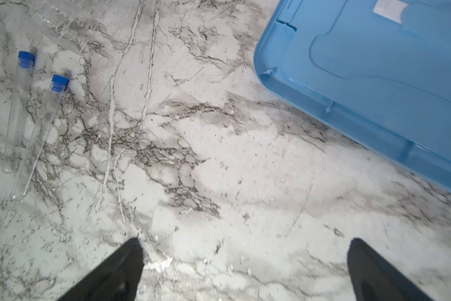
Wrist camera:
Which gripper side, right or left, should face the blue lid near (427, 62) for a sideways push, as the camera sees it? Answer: right
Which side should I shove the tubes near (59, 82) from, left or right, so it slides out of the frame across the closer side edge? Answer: right
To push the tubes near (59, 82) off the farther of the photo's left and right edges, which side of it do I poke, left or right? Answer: left
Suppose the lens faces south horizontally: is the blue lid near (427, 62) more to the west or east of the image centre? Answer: west
